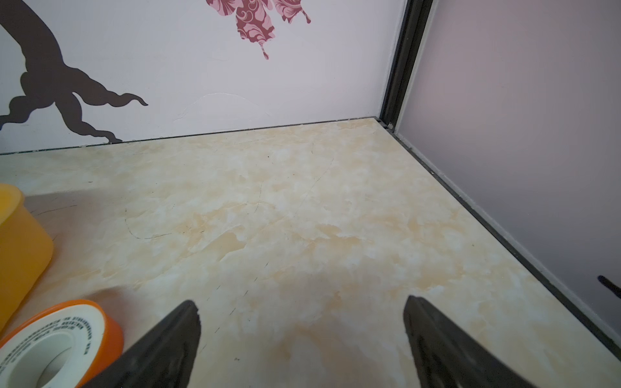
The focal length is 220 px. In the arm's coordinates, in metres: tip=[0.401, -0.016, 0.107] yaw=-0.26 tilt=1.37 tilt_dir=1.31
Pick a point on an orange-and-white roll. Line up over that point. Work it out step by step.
Orange-and-white roll: pixel (68, 342)
Spot straight below the gripper: (305, 378)
Offset right in the image ≈ -0.173 m
Offset up in the image ≈ 0.015 m
Image right, in the arm's axes = (cos(yaw), sin(yaw)) = (cos(-0.26), sin(-0.26)) = (0.966, -0.257)
Image up, in the arm's axes = (-sin(yaw), cos(yaw)) = (0.257, 0.966)
Move = offset right × image right + offset up × image up = -0.173 × (0.966, -0.257) + 0.015 × (0.257, 0.966) = (-0.163, 0.059) m
Target = tip + move = (0.401, -0.016) + (-0.163, 0.059) = (0.238, 0.043) m
Length of the move = √((-0.163)² + 0.059²) = 0.173 m
Lined up already (within 0.02 m)? 0.173 ≥ 0.02, so no
